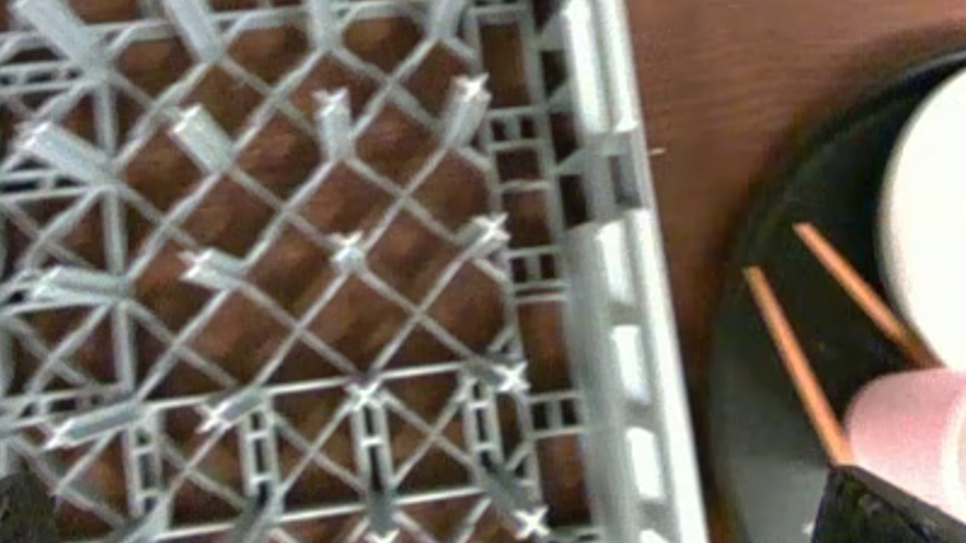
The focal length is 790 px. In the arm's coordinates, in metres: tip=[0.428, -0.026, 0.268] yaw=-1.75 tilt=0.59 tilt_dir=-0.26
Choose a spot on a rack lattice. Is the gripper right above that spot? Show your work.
Rack lattice: at (148, 161)
Spot straight below the gripper: (403, 387)
Gap right in the image ≈ -0.119 m
Gap up in the image ≈ 0.102 m
Image right, in the arm's axes = (cos(yaw), sin(yaw)) = (cos(-1.75), sin(-1.75)) = (-0.178, -0.984)
Image up, in the arm's axes = (-sin(yaw), cos(yaw)) = (0.984, -0.178)
Move = gap right * image right + gap up * image up = -0.119 * (-0.178, -0.984) + 0.102 * (0.984, -0.178) = (0.122, 0.099) m
New position = tip + move = (0.428, -0.026) + (0.122, 0.099) = (0.550, 0.073) m
Distance to move = sqrt(0.122^2 + 0.099^2) = 0.157 m
Lined up (within 0.02 m)? 0.157 >= 0.02, so no
